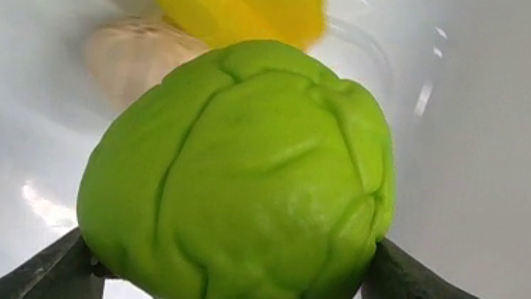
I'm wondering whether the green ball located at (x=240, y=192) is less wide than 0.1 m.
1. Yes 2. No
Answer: 1
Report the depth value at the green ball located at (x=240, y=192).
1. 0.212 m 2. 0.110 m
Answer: 2
